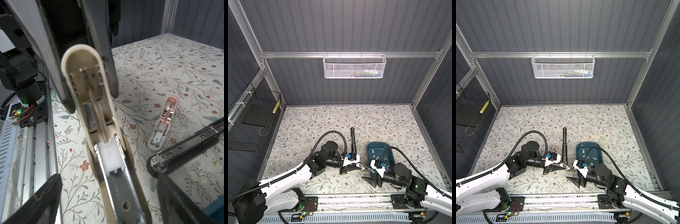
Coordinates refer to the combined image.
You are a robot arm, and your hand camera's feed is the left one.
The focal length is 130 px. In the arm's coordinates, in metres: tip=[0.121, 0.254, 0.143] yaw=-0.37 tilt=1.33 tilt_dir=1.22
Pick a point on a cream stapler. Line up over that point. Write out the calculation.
Cream stapler: at (90, 108)
Where the gripper would land: (108, 180)
Error right in the picture ≈ -0.006 m
Error up in the picture ≈ 0.021 m
Picture right, in the arm's axes = (cos(yaw), sin(yaw)) = (cos(-0.37), sin(-0.37)) = (0.932, -0.362)
Picture up, in the arm's axes = (-sin(yaw), cos(yaw)) = (0.362, 0.932)
Move = error right * picture right + error up * picture up = -0.006 * (0.932, -0.362) + 0.021 * (0.362, 0.932) = (0.002, 0.022) m
Target = tip + move = (0.121, 0.254) + (0.002, 0.022) = (0.123, 0.276) m
Distance to move = sqrt(0.002^2 + 0.022^2) = 0.022 m
Lined up already (within 0.02 m)? 0.022 >= 0.02, so no
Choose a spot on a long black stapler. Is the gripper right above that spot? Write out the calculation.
Long black stapler: at (209, 136)
Where the gripper would land: (108, 180)
Error right in the picture ≈ 0.176 m
Error up in the picture ≈ 0.104 m
Picture right, in the arm's axes = (cos(yaw), sin(yaw)) = (cos(-0.37), sin(-0.37)) = (0.932, -0.362)
Picture up, in the arm's axes = (-sin(yaw), cos(yaw)) = (0.362, 0.932)
Move = error right * picture right + error up * picture up = 0.176 * (0.932, -0.362) + 0.104 * (0.362, 0.932) = (0.202, 0.033) m
Target = tip + move = (0.121, 0.254) + (0.202, 0.033) = (0.323, 0.287) m
Distance to move = sqrt(0.202^2 + 0.033^2) = 0.205 m
Lined up (within 0.02 m)? 0.205 >= 0.02, so no
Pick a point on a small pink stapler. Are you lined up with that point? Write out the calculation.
Small pink stapler: at (163, 124)
Where the gripper would land: (108, 180)
Error right in the picture ≈ 0.107 m
Error up in the picture ≈ 0.141 m
Picture right, in the arm's axes = (cos(yaw), sin(yaw)) = (cos(-0.37), sin(-0.37)) = (0.932, -0.362)
Picture up, in the arm's axes = (-sin(yaw), cos(yaw)) = (0.362, 0.932)
Move = error right * picture right + error up * picture up = 0.107 * (0.932, -0.362) + 0.141 * (0.362, 0.932) = (0.151, 0.093) m
Target = tip + move = (0.121, 0.254) + (0.151, 0.093) = (0.272, 0.347) m
Distance to move = sqrt(0.151^2 + 0.093^2) = 0.177 m
Lined up (within 0.02 m)? 0.177 >= 0.02, so no
